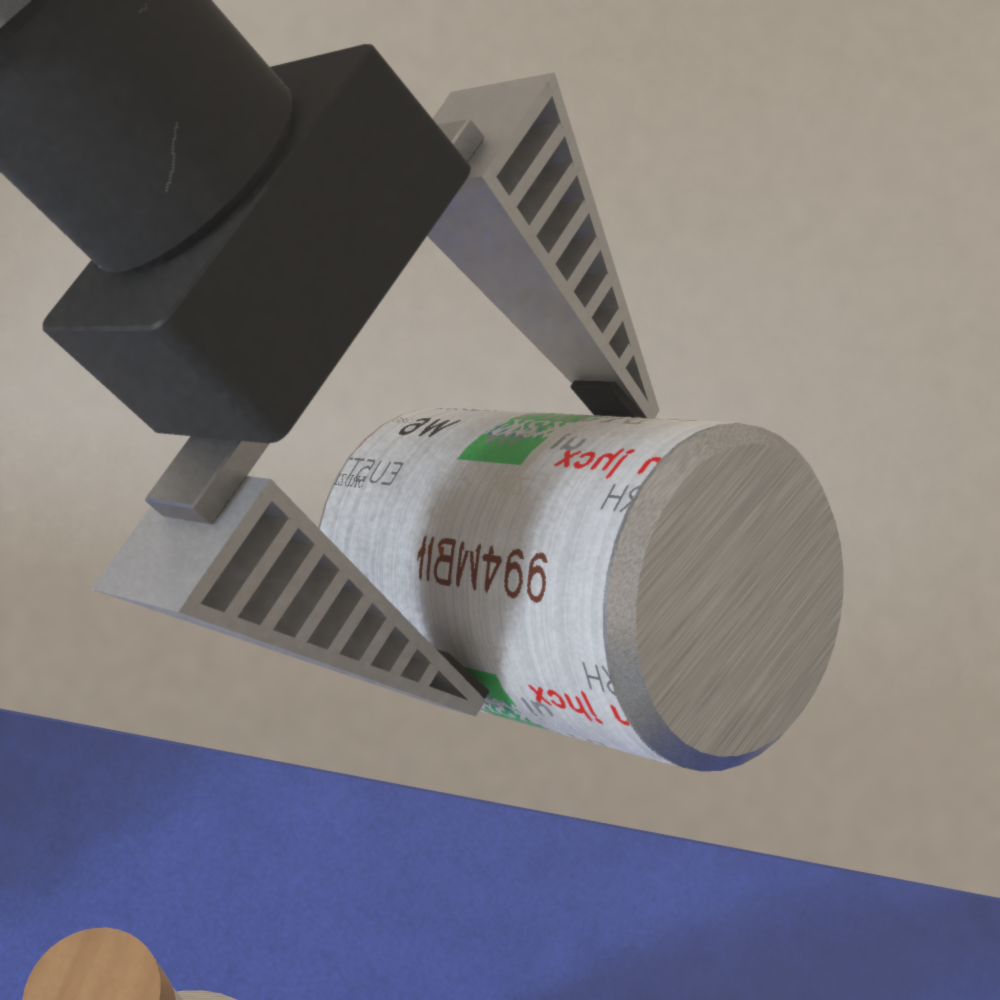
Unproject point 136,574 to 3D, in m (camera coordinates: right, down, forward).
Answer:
(-0.070, 0.014, 0.306)

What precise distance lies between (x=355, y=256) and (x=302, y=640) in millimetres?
75

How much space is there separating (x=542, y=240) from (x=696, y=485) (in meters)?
0.069

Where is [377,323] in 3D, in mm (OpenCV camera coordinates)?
(-150, -216, 1935)

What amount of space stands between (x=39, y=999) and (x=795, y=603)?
0.185 meters

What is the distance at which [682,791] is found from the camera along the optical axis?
157.3 cm

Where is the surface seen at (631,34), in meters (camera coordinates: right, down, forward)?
(0.184, -0.653, 2.219)

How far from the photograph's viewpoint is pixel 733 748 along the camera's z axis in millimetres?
333

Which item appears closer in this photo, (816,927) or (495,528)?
(495,528)

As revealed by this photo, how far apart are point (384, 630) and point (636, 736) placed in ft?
0.183

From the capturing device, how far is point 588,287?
0.359 metres

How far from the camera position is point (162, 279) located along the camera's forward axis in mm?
285

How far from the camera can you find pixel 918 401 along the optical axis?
183.5 cm

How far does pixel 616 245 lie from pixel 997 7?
70.3 centimetres

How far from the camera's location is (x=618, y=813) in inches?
61.50

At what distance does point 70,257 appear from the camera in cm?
201.9

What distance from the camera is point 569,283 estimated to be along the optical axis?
0.349m

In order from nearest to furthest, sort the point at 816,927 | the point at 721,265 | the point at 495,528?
the point at 495,528 → the point at 816,927 → the point at 721,265

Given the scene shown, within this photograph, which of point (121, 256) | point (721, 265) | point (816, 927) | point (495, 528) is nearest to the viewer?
point (121, 256)

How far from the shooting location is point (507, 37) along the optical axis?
222.6cm

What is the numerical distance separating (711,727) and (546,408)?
1.531m

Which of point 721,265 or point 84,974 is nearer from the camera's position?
point 84,974
